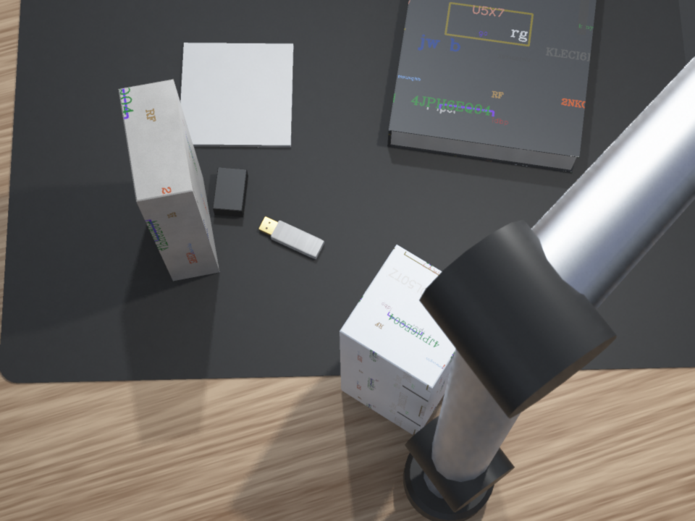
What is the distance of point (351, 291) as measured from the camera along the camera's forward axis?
1031 mm

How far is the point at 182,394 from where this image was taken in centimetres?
100.8

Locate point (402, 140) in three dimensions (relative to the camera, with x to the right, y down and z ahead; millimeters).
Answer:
(46, -100, 1056)

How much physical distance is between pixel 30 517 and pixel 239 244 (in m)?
0.270

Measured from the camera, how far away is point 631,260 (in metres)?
0.495

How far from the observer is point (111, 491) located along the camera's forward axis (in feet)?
3.232

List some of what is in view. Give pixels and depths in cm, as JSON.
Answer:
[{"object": "plug", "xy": [292, 237], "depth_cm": 103.7}, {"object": "tile", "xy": [237, 94], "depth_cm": 107.8}]

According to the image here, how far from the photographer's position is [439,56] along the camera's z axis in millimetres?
1055

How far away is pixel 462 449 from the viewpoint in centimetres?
70.9

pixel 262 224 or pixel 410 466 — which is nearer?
pixel 410 466

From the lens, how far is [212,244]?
100.1 cm

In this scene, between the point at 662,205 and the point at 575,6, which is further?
the point at 575,6

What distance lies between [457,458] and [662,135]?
0.977ft

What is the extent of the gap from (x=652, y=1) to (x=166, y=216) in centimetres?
49.0

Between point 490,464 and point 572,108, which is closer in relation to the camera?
point 490,464

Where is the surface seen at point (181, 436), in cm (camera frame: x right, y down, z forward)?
(-13.0, 13.8, 99.8)

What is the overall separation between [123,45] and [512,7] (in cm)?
33.4

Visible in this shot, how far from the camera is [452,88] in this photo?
104.7cm
